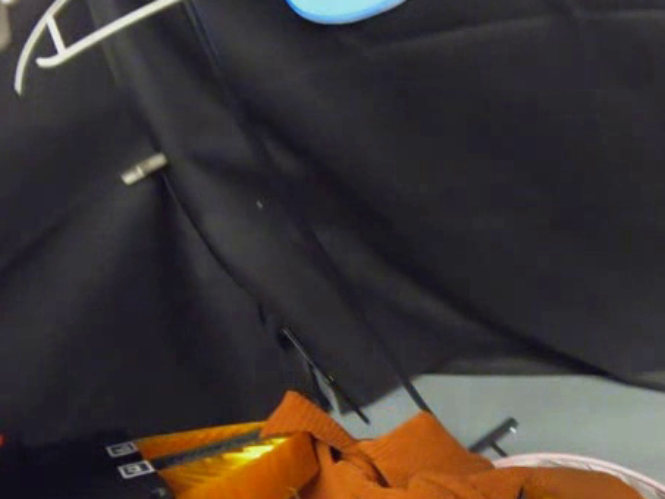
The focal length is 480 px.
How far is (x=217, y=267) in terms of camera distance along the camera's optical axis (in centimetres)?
121.0

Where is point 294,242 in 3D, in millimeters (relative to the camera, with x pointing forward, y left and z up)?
(1043, 86, 17)

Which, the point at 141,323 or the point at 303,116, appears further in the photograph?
the point at 141,323

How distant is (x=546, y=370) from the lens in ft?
3.37

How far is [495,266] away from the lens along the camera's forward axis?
32.13 inches

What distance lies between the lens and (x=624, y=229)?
0.61 m

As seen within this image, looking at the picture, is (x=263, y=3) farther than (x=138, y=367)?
No

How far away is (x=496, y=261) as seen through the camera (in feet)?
2.65

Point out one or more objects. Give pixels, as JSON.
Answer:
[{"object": "orange garment", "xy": [411, 486]}]

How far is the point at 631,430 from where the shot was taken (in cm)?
87.9

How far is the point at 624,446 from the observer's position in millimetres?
864

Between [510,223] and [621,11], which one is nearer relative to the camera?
[621,11]

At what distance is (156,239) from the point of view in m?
1.25

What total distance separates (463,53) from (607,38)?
0.20 meters

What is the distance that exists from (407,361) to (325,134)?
0.69 metres

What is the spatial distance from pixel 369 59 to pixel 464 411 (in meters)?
1.02

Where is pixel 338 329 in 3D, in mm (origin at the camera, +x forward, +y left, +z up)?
(1172, -10, -225)

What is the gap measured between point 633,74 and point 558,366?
815mm
